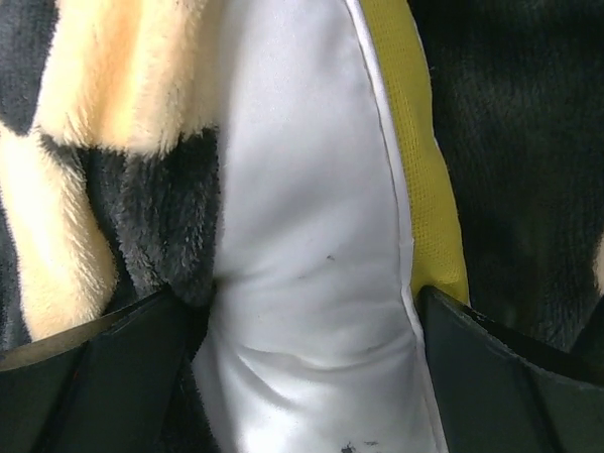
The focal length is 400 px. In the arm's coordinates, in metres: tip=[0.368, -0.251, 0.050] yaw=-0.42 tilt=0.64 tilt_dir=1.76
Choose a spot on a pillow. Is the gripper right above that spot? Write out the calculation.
Pillow: pixel (304, 201)
Spot straight below the gripper: (305, 291)
Gap right in the picture ≈ 0.010 m
Gap up in the picture ≈ 0.042 m
Picture right, in the arm's axes = (cos(yaw), sin(yaw)) = (cos(-0.42), sin(-0.42)) = (0.913, -0.408)
Picture up, in the arm's axes = (-sin(yaw), cos(yaw)) = (0.408, 0.913)
Move = gap right · picture right + gap up · picture up = 0.010 · (0.913, -0.408) + 0.042 · (0.408, 0.913) = (0.026, 0.034) m
New position = tip + move = (0.368, -0.251) + (0.026, 0.034) = (0.394, -0.217) m
Distance to move = √(0.026² + 0.034²) = 0.043 m
Lined up (within 0.02 m)? 0.043 ≥ 0.02, so no
